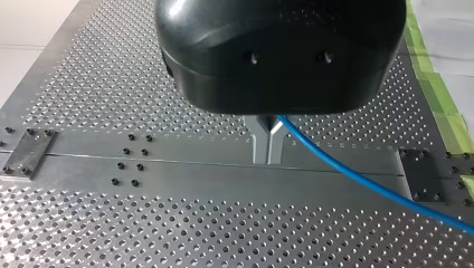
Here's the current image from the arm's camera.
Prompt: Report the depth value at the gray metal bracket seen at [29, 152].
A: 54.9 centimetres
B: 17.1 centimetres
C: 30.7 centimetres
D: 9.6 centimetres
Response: A: 54.9 centimetres

